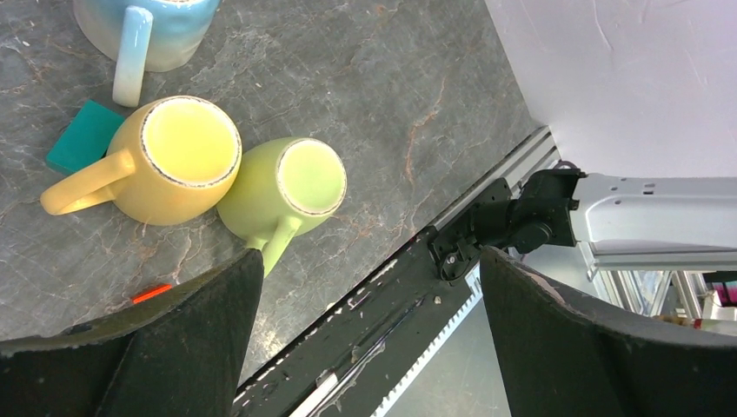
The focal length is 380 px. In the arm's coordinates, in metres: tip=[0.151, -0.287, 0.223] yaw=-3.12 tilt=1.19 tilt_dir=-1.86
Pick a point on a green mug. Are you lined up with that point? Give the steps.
Green mug: pixel (285, 195)
Going straight down, the gripper lands at: (217, 272)
Offset right in the image ≈ 0.012 m
Offset up in the image ≈ 0.048 m
Image right, in the arm's axes = (cos(yaw), sin(yaw)) = (cos(-3.12), sin(-3.12)) = (-1.000, -0.022)
Image up, in the arm's axes = (-sin(yaw), cos(yaw)) = (0.022, -1.000)
Move = offset right * image right + offset up * image up = 0.012 * (-1.000, -0.022) + 0.048 * (0.022, -1.000) = (-0.011, -0.048) m
Goal = tip + move = (0.151, -0.287) + (-0.011, -0.048) = (0.140, -0.335) m
Distance to move = sqrt((-0.011)^2 + (-0.048)^2) = 0.049 m
Lined up (within 0.02 m)? 0.049 >= 0.02, so no
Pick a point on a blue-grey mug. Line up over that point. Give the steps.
Blue-grey mug: pixel (147, 32)
Going straight down, the gripper lands at: (217, 272)
Offset right in the image ≈ -0.077 m
Offset up in the image ≈ 0.148 m
Image right, in the arm's axes = (cos(yaw), sin(yaw)) = (cos(-3.12), sin(-3.12)) = (-1.000, -0.022)
Image up, in the arm's axes = (-sin(yaw), cos(yaw)) = (0.022, -1.000)
Move = offset right * image right + offset up * image up = -0.077 * (-1.000, -0.022) + 0.148 * (0.022, -1.000) = (0.080, -0.146) m
Goal = tip + move = (0.151, -0.287) + (0.080, -0.146) = (0.231, -0.433) m
Distance to move = sqrt(0.080^2 + (-0.146)^2) = 0.166 m
Already lined up (within 0.02 m)? 0.166 >= 0.02, so no
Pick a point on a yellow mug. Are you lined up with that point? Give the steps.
Yellow mug: pixel (164, 173)
Going straight down, the gripper lands at: (217, 272)
Offset right in the image ≈ -0.061 m
Offset up in the image ≈ 0.050 m
Image right, in the arm's axes = (cos(yaw), sin(yaw)) = (cos(-3.12), sin(-3.12)) = (-1.000, -0.022)
Image up, in the arm's axes = (-sin(yaw), cos(yaw)) = (0.022, -1.000)
Move = offset right * image right + offset up * image up = -0.061 * (-1.000, -0.022) + 0.050 * (0.022, -1.000) = (0.062, -0.049) m
Goal = tip + move = (0.151, -0.287) + (0.062, -0.049) = (0.213, -0.336) m
Distance to move = sqrt(0.062^2 + (-0.049)^2) = 0.079 m
Lined up (within 0.02 m)? 0.079 >= 0.02, so no
